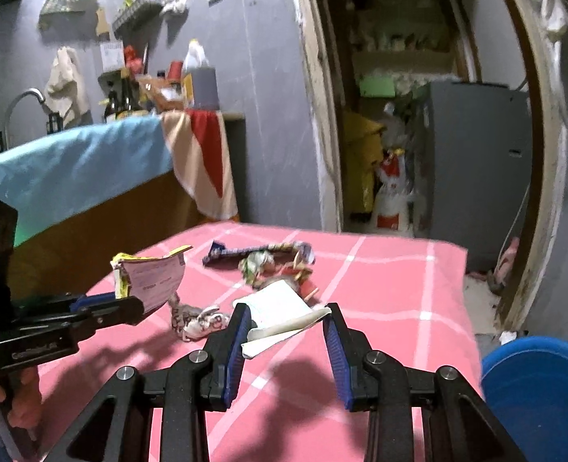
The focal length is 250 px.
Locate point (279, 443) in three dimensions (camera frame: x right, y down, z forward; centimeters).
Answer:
(-0.2, 12.8, 10.9)

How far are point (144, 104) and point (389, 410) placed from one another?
2.963 feet

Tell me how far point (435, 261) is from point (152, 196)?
0.477 m

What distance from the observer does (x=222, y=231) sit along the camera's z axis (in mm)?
425

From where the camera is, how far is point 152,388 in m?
0.061

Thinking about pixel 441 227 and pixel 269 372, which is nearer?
pixel 269 372

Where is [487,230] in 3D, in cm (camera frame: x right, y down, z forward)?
(87.7, -1.7, 80.8)

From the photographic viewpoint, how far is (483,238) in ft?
2.716

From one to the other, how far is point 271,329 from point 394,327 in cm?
13.0

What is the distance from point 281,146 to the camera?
26.96 inches

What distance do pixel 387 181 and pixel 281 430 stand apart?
1.516 meters

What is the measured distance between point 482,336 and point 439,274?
28.83 inches

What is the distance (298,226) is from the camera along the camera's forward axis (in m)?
0.771

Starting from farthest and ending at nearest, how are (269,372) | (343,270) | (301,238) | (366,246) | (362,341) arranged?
(301,238)
(366,246)
(343,270)
(269,372)
(362,341)

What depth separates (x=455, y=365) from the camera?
128 millimetres

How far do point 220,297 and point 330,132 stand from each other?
541 mm

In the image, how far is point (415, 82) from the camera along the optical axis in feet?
4.420

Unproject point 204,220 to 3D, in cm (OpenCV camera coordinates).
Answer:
(-18.8, -2.7, 57.1)

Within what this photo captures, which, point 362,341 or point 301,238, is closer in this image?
point 362,341

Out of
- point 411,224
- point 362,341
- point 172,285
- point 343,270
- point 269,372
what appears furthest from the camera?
point 411,224

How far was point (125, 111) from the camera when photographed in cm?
60.1

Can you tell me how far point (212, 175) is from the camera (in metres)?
0.578

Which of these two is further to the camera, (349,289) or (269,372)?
(349,289)
